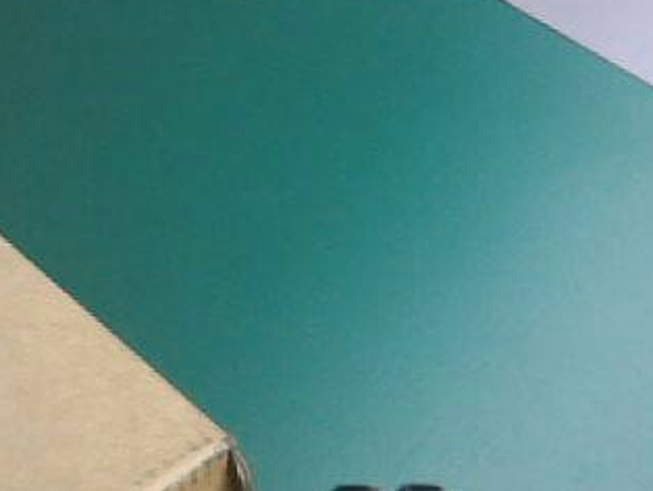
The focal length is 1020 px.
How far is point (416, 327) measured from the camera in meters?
0.541

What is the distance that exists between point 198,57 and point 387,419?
0.881ft

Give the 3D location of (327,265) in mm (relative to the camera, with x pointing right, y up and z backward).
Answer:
(1, -11, -561)

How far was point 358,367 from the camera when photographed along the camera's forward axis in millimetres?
525

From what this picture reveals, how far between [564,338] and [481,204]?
3.78 inches

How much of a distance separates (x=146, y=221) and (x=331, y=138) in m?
0.122

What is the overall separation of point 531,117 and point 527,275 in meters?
0.120

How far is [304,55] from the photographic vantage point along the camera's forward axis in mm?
654

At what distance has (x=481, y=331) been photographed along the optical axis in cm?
54.1

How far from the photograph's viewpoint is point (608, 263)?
572mm

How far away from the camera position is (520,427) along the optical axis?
51.0 centimetres

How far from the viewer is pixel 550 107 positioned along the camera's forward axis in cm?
64.1

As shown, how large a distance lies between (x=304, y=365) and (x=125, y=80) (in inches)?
8.72

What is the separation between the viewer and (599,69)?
2.174ft

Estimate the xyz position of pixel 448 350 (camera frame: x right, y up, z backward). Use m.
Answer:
(0.064, -0.055, -0.533)

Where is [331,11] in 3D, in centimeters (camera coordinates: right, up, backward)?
(0.4, 15.2, -67.8)

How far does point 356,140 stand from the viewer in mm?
616

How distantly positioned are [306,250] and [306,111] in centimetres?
10.3
